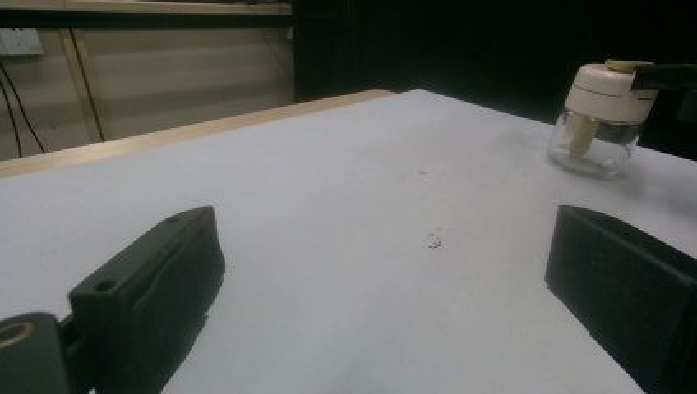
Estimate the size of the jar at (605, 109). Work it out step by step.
Physical size ~ 12.3 cm
Edge pixels: (580, 173), (624, 62)
Size in pixels = sqrt((624 - 580)**2 + (173 - 62)**2) = 119 px
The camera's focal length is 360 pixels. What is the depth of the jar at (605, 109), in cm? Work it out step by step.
Depth = focal length * physical size / size in pixels = 360 * 12.3 / 119 = 37.2 cm
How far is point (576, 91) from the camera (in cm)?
39.7
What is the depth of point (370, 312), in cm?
21.9
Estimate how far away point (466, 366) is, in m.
0.192
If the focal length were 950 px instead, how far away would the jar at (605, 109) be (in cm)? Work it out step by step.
Depth = focal length * physical size / size in pixels = 950 * 12.3 / 119 = 98.2 cm
